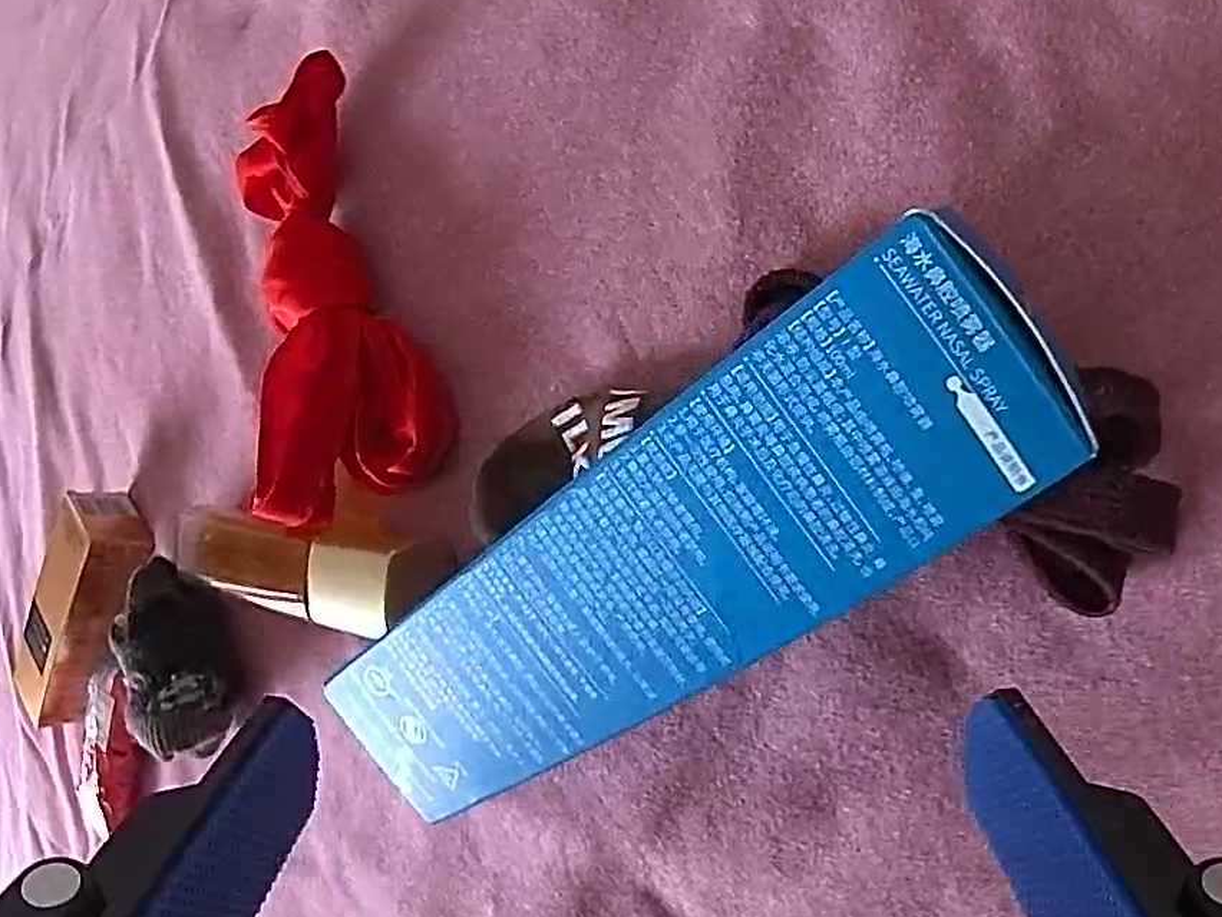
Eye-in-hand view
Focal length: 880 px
(1) Suppose the image is mirrored so that its left and right trade places. Is the blue nasal spray box at pixel (910, 402) then on the right or left side?
Solution: left
(2) Relative to the blue nasal spray box at pixel (910, 402), is steering to the left a move toward or away from it?
Solution: away from
